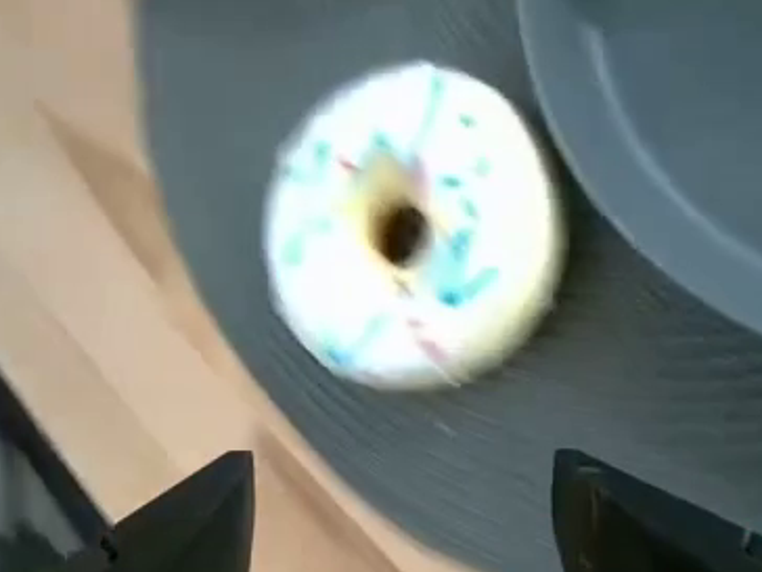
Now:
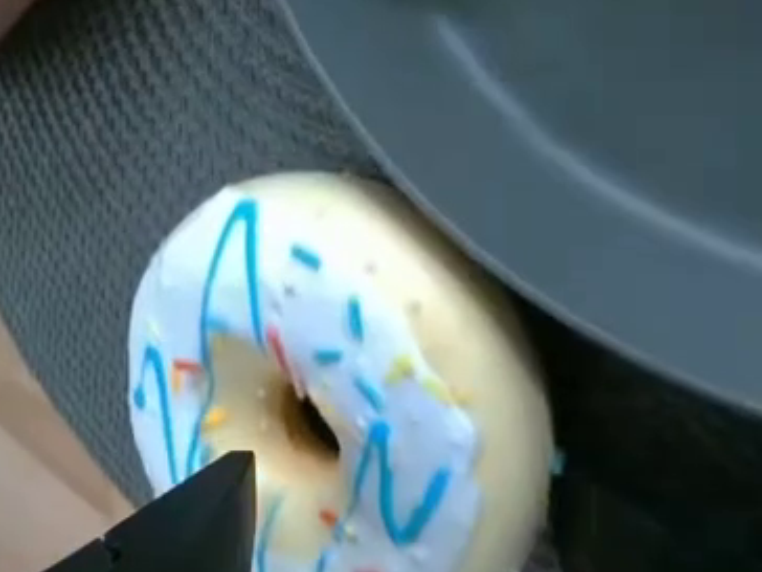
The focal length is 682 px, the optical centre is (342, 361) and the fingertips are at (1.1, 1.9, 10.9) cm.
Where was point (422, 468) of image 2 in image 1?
[478, 265]
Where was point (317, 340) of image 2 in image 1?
[449, 171]
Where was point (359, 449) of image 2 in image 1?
[445, 244]
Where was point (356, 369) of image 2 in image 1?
[469, 194]
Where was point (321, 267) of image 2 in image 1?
[473, 131]
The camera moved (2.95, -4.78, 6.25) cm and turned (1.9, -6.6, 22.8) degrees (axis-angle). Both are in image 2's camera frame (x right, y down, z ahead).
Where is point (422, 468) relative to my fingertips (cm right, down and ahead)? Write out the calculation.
Match in image 1: (478, 265)
Lens distortion: small
With the camera's turn undone = (478, 265) rotated by (-1.9, 6.6, -22.8) degrees = (514, 223)
Shift in y = 223 − 468 = -245 px
Pixels from centre = 223 − 361 = -138 px
Depth = (focal length × move down − pixels from centre × move ahead) ÷ shift = (682 × (-4.78) − (-138) × 6.25) ÷ (-245) = (-3259.96 − (-862.5)) ÷ (-245) = -2397.46 ÷ (-245) = 9.8 cm
Right of the camera = (x − centre x) × depth ÷ focal length = (422 − 342) × 9.8 ÷ 682 = 1.1 cm
Down from the camera = (y − centre y) × depth ÷ focal length = (468 − 361) × 9.8 ÷ 682 = 1.5 cm
From the fingertips = (right, down, depth) − fingertips = (1.1, 1.5, 9.8) − (1.1, 1.9, 10.9) = (0.0, -0.4, -1.1) cm
Between the fingers? yes
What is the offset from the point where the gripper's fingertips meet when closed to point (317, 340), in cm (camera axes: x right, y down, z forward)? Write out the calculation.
Match in image 1: (449, 171)
Lens distortion: small
With the camera's turn undone = (449, 171) rotated by (-1.9, 6.6, -22.8) degrees = (449, 149)
Shift in y = 149 − 340 = -191 px
Pixels from centre = 149 − 361 = -212 px
Depth = (focal length × move down − pixels from centre × move ahead) ÷ shift = (682 × (-4.78) − (-212) × 6.25) ÷ (-191) = (-3259.96 − (-1325)) ÷ (-191) = -1934.96 ÷ (-191) = 10.1 cm
Right of the camera = (x − centre x) × depth ÷ focal length = (317 − 342) × 10.1 ÷ 682 = -0.4 cm
Down from the camera = (y − centre y) × depth ÷ focal length = (340 − 361) × 10.1 ÷ 682 = -0.3 cm
From the fingertips = (right, down, depth) − fingertips = (-0.4, -0.3, 10.1) − (1.1, 1.9, 10.9) = (-1.5, -2.2, -0.8) cm
Between the fingers? no
